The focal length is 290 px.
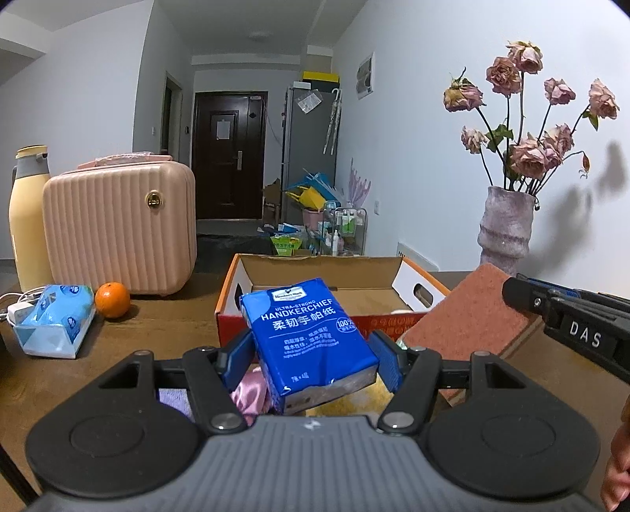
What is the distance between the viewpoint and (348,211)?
2051mm

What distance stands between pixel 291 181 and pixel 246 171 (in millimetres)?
1870

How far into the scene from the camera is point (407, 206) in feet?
4.969

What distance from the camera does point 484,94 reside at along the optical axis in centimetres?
81.9

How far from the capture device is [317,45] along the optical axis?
295.8 centimetres

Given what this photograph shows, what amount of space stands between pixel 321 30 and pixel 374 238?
8.231 ft

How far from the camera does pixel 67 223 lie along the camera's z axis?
1.246 feet

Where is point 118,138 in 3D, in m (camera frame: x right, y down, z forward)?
(-1.742, -1.110, 2.035)

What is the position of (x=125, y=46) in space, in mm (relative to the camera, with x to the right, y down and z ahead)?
(-1731, -1989, 1720)

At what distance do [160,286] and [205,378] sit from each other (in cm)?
44.4

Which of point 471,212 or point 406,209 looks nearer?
point 471,212

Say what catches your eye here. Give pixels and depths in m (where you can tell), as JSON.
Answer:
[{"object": "sponge", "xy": [469, 327], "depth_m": 0.187}, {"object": "open cardboard box", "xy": [327, 276]}, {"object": "light blue tissue bag", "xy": [55, 319]}, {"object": "pink ribbed case", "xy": [118, 225], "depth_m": 0.408}, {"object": "yellow flask", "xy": [28, 221]}]

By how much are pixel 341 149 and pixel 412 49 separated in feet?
4.890

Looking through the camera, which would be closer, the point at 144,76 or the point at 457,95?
the point at 457,95

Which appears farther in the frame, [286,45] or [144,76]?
[286,45]

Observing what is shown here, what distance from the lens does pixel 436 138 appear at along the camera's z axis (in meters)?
1.187

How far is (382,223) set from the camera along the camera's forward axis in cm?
183.8

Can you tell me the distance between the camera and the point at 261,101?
410.8 centimetres
